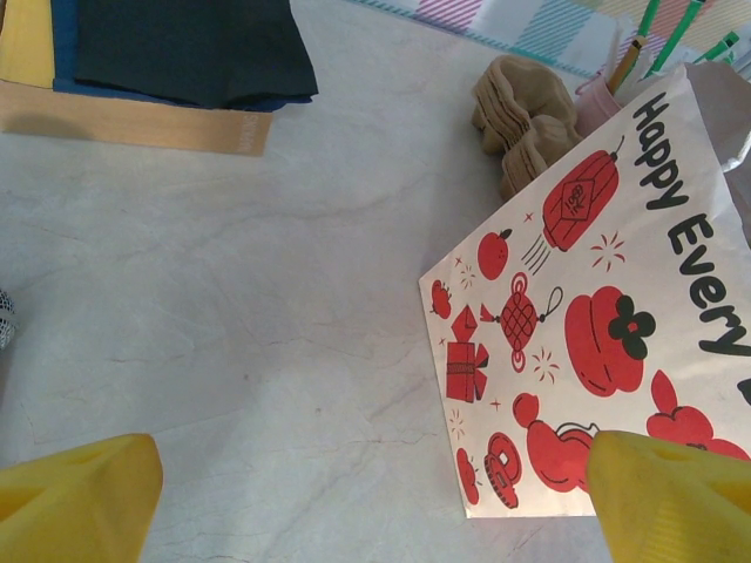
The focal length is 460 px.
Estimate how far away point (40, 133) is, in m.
0.364
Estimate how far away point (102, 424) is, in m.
0.299
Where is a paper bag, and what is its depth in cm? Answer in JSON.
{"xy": [590, 313], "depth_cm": 24.8}
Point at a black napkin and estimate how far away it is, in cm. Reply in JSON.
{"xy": [209, 53], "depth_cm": 41.7}
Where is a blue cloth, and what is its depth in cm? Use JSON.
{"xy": [66, 24], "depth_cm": 38.1}
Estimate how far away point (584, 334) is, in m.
0.250
